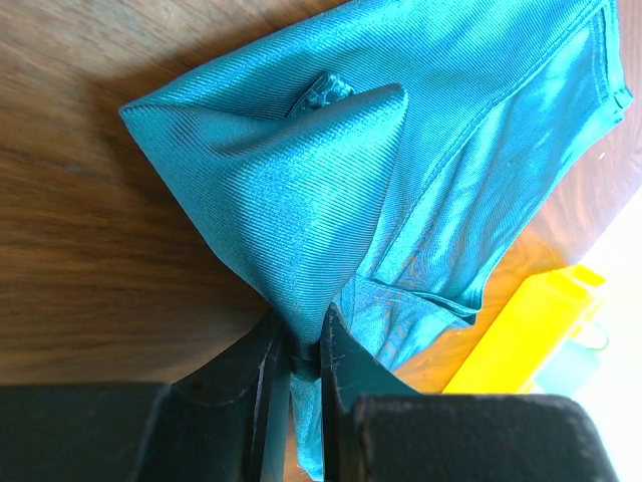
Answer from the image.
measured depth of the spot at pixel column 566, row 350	50.3 cm
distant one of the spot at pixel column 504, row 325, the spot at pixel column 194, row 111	The spot at pixel column 504, row 325
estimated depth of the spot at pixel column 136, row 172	8.6 cm
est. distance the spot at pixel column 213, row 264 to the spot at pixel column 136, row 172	3.8 cm
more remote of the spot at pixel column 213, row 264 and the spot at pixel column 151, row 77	The spot at pixel column 213, row 264
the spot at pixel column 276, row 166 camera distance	8.0 cm
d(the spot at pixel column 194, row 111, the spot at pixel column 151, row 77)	1.1 cm
